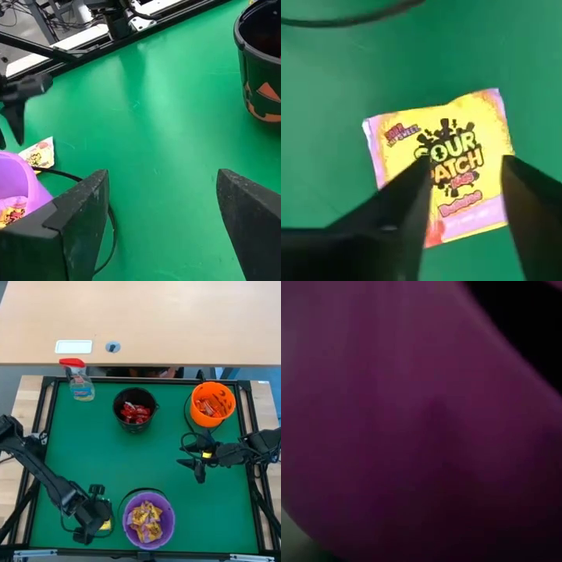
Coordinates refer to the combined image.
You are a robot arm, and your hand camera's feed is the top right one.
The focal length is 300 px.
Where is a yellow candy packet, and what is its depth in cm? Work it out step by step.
Pixel: (440, 156)
Edges: (431, 107), (462, 238)
Size in pixels = sqrt((462 - 431)^2 + (238 - 107)^2) = 135 px
Real size ≈ 7.5 cm
Distance = focal length * real size / size in pixels = 300 * 7.5 / 135 = 16.7 cm
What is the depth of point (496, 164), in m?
0.167
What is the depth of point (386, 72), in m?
0.168
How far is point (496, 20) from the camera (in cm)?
17.4
